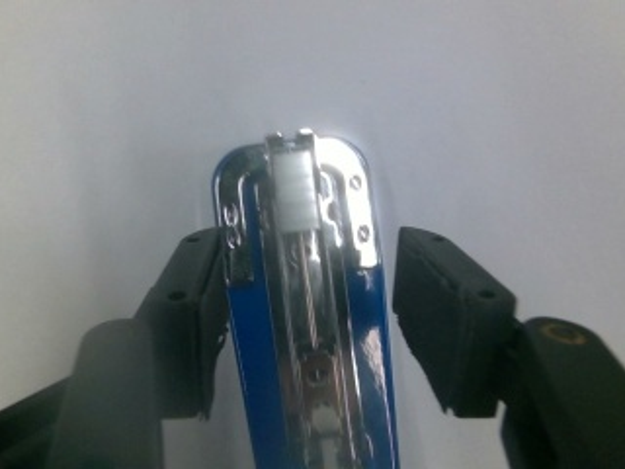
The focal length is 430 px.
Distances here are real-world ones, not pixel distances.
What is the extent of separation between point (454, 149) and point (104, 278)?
14.3 centimetres

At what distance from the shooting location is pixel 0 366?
150mm

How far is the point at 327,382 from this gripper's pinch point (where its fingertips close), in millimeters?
41

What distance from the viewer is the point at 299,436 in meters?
0.129

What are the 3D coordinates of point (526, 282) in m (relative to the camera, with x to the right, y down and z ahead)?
(0.080, 0.018, 0.167)

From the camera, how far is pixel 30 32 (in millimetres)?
160

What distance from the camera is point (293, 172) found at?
0.127 meters

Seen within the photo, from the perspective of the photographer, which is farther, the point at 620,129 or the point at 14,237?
the point at 620,129

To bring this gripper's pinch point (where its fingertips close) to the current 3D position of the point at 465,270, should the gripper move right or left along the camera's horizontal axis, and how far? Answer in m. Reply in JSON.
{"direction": "right", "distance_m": 0.030}

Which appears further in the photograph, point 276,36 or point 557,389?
point 276,36

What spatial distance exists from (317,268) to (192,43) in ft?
0.346

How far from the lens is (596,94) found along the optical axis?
17.4cm

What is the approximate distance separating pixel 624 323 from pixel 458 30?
128 mm

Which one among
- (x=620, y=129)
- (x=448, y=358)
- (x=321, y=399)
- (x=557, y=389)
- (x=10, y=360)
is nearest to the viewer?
(x=557, y=389)

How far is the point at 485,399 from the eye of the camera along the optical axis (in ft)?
0.252

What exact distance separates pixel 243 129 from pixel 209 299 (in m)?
0.101

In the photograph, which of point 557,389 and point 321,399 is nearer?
point 557,389

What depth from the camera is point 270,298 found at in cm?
13.7

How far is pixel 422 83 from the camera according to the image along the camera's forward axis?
170mm

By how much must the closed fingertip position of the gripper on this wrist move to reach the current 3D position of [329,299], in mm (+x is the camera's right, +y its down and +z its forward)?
(7, 13, 17)

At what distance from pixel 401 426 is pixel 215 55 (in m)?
0.158

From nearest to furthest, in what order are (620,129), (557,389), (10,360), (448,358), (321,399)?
1. (557,389)
2. (448,358)
3. (321,399)
4. (10,360)
5. (620,129)

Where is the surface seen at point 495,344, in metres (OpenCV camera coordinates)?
(0.030, 0.018, 0.074)

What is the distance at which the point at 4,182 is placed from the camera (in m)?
0.155

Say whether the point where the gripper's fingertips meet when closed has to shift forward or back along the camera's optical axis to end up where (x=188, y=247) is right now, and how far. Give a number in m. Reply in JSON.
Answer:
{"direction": "back", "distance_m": 0.021}

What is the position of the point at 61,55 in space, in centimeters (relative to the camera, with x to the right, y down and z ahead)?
(-10.1, -7.2, 16.1)

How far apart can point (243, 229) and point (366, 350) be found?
57 millimetres
